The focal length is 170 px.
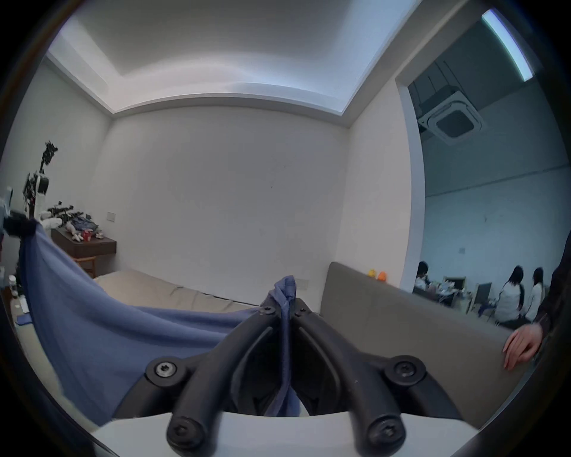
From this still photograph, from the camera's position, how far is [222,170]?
1394 millimetres

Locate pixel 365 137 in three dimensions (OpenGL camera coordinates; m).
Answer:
(0.677, 0.766, -1.190)

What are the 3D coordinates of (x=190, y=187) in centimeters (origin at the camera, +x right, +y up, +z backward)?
(-86.3, 37.8, -135.7)

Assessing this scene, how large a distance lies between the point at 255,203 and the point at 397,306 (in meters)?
1.24

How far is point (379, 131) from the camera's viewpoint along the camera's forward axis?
3.217 ft

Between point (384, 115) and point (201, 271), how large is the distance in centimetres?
190.9

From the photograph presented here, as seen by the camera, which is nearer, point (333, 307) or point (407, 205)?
point (407, 205)

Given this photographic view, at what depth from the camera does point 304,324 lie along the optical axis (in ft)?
0.24

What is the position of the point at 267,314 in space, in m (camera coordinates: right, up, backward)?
(-0.010, -0.046, -0.083)

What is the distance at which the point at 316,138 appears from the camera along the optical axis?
1.48 m

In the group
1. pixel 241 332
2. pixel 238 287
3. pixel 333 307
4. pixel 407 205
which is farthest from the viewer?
pixel 238 287

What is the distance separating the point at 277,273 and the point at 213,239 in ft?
2.01

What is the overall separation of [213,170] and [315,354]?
5.236 ft

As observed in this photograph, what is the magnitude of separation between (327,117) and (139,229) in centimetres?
216.2

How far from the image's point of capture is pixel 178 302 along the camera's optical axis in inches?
42.36

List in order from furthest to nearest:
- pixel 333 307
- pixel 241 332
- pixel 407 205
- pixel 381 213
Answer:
1. pixel 333 307
2. pixel 381 213
3. pixel 407 205
4. pixel 241 332

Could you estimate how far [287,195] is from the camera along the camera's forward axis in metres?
1.43

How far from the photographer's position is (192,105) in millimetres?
1358

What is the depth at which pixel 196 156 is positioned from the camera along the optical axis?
1.38m

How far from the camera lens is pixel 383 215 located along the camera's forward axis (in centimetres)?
87.8

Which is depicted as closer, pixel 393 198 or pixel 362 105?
pixel 393 198

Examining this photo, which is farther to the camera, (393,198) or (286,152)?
(286,152)

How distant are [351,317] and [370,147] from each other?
1.21m
